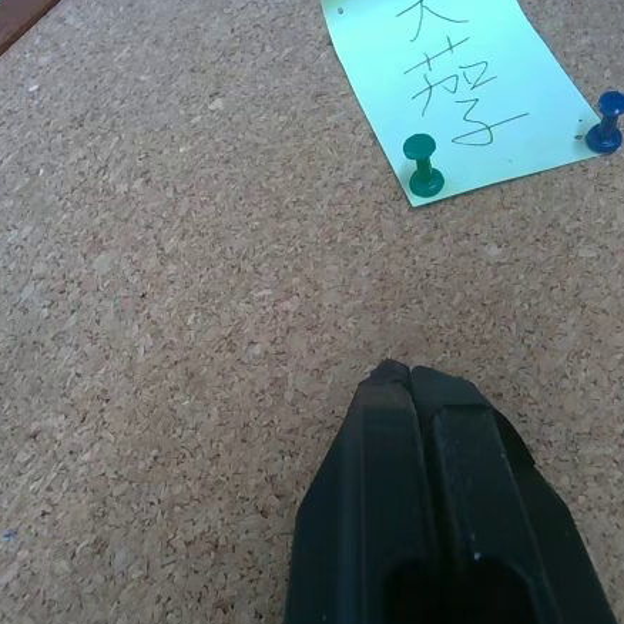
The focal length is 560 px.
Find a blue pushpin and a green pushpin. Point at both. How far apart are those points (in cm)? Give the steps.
Blue pushpin: at (606, 121), depth ≈ 12.2 cm
Green pushpin: at (425, 164), depth ≈ 12.0 cm
Gap in the image plane ≈ 4.2 cm
Depth gap = 12.2 − 12.0 = 0.2 cm
Distance = √(gap in the image plane² + depth gap²) = √(4.2² + 0.2²) = 4.2 cm
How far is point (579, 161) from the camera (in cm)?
12.7
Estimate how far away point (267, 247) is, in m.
0.125
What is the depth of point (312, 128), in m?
0.141
